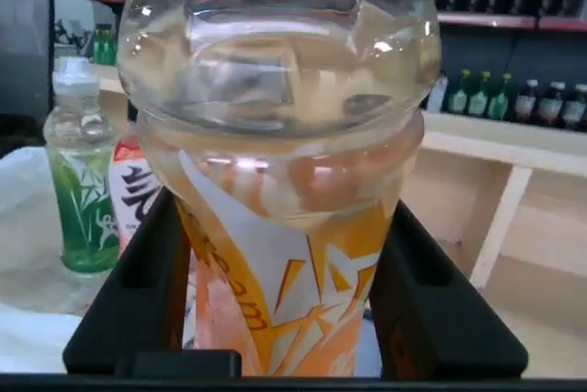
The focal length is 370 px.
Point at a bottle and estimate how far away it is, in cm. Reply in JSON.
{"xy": [80, 135], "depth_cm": 34.2}
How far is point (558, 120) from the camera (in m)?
1.55
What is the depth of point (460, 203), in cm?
53.2
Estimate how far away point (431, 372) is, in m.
0.07
